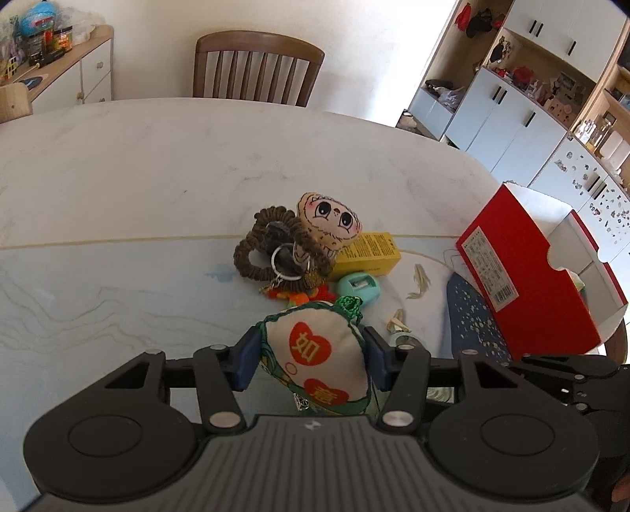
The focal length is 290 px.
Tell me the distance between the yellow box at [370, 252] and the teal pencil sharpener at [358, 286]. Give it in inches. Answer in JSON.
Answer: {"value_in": 1.3}
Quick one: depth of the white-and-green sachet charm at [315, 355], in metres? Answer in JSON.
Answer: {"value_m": 0.129}
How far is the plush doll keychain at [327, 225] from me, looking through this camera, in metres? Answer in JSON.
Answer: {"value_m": 0.220}
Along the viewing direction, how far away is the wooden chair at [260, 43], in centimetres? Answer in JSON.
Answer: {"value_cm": 79.9}
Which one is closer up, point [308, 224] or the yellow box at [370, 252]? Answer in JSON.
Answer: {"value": "point [308, 224]"}
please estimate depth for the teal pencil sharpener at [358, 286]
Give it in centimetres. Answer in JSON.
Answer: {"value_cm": 24.8}
